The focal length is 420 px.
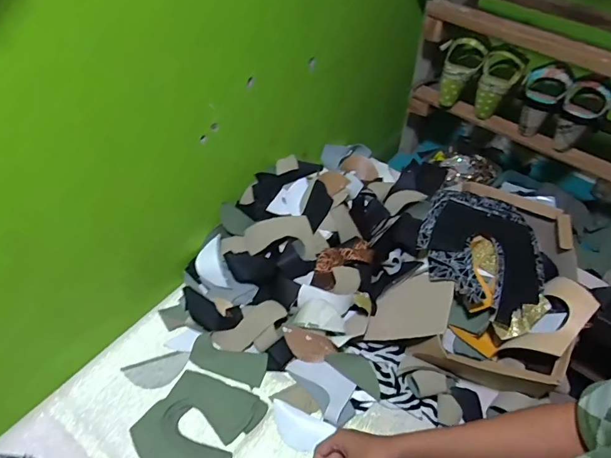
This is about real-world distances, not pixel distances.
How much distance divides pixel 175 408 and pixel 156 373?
2.82 inches

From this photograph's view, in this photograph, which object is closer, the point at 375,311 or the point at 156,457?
the point at 156,457

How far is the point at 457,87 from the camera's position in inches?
35.57

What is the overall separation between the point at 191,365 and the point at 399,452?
0.361 m

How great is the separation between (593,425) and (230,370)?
0.500 meters

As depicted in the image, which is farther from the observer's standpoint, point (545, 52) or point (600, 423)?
point (545, 52)

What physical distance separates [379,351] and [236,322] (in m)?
0.246

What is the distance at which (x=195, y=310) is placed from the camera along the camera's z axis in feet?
2.389

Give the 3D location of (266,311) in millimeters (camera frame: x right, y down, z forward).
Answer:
(-64, 139, 709)

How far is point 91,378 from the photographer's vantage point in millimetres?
688

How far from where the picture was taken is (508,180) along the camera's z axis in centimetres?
108.0

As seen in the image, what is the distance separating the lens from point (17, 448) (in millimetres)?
625

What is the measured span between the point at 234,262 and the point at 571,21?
84.6cm

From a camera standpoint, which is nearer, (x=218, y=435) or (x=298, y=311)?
(x=218, y=435)

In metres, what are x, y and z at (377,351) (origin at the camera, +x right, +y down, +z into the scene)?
(0.121, 0.206, 0.696)

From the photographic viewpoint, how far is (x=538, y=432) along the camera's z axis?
430 mm

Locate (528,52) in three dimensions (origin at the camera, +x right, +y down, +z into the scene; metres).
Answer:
(0.449, -0.354, 0.825)

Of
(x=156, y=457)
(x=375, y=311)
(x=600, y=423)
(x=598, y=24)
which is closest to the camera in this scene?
(x=600, y=423)

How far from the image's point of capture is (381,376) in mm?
677

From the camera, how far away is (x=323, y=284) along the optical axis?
728 millimetres

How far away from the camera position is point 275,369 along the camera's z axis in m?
0.688

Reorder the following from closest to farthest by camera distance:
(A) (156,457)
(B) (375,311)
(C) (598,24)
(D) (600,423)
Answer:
(D) (600,423) → (A) (156,457) → (B) (375,311) → (C) (598,24)

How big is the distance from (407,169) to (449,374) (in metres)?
0.385
